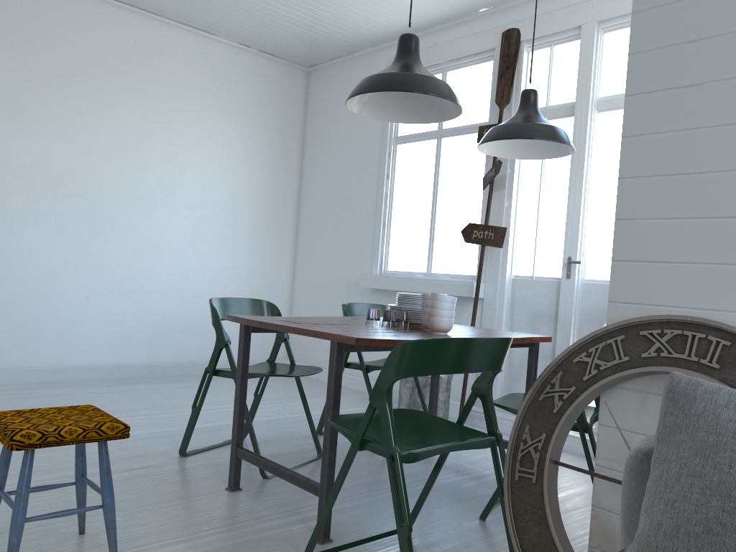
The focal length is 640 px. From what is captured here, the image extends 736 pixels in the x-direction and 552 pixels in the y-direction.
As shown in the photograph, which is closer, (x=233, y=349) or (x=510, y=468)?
(x=510, y=468)

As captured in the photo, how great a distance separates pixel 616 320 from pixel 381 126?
15.9 ft

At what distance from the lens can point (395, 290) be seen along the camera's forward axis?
20.3 ft

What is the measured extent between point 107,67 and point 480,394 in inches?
206

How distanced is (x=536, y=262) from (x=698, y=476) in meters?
3.96

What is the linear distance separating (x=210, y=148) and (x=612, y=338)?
5.62m

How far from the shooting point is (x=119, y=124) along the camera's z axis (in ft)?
20.5

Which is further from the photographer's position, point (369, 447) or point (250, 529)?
point (250, 529)

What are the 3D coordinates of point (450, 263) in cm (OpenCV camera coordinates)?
(78, -23, 600)

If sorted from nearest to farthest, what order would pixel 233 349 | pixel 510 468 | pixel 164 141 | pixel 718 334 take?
pixel 718 334 < pixel 510 468 < pixel 164 141 < pixel 233 349

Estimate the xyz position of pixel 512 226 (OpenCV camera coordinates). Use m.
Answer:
(1.24, -0.53, 5.47)

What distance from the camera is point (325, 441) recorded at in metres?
2.81

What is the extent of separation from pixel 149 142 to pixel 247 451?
423cm

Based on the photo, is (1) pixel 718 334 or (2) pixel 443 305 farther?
(2) pixel 443 305

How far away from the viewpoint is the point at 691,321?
203 centimetres

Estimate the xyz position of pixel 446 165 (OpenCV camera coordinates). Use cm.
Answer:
(75, -117, 609)

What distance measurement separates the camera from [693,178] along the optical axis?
6.90 feet

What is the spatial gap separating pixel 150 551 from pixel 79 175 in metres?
4.45

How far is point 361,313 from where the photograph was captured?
4.89 m

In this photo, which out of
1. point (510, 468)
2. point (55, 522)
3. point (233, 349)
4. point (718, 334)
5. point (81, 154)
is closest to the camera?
point (718, 334)

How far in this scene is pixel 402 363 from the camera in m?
2.27

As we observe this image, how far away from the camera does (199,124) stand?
6.82 meters

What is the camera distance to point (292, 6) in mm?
5962
